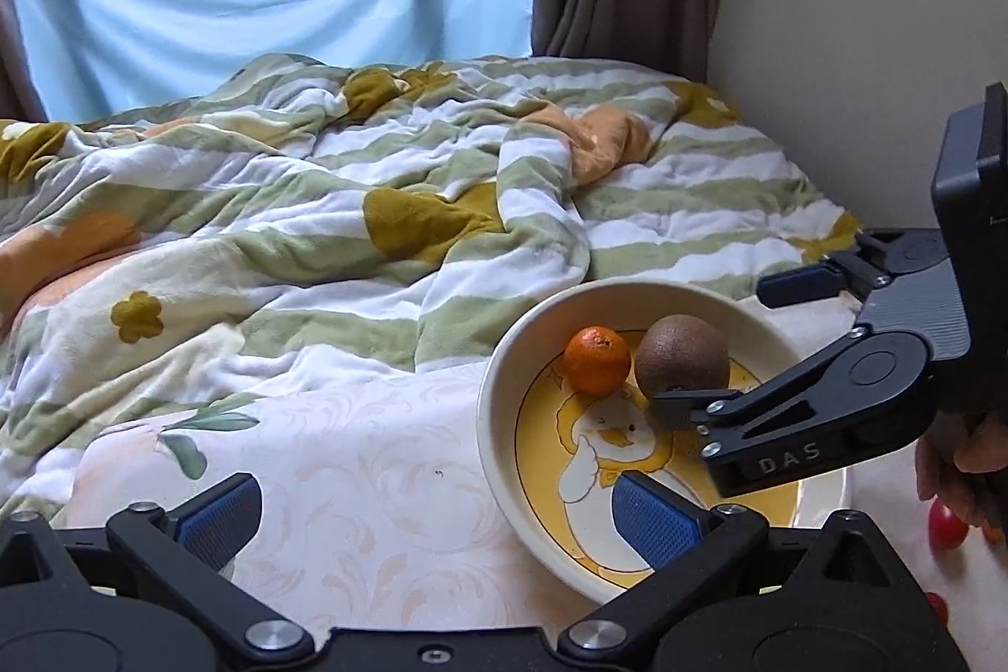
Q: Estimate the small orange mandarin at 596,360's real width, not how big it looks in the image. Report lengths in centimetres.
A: 3.6cm
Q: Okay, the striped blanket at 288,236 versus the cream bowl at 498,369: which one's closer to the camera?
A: The cream bowl
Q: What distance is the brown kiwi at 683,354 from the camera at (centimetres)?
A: 24.9cm
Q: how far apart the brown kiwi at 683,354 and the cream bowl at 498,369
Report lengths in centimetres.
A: 9.2cm
